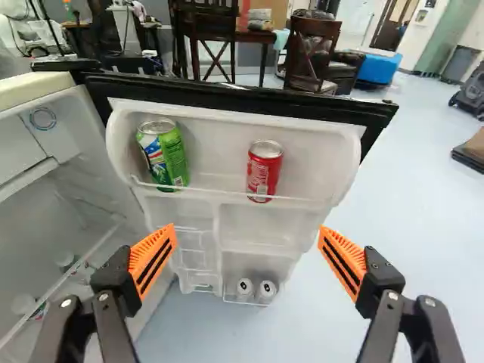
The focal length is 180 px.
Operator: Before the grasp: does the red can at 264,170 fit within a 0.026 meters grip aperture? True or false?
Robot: false
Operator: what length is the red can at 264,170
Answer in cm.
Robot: 10.9 centimeters
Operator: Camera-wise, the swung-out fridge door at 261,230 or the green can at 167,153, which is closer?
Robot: the green can
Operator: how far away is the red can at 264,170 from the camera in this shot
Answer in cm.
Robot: 27.9 centimeters
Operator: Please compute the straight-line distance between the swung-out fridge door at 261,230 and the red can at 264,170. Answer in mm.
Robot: 225 millimeters
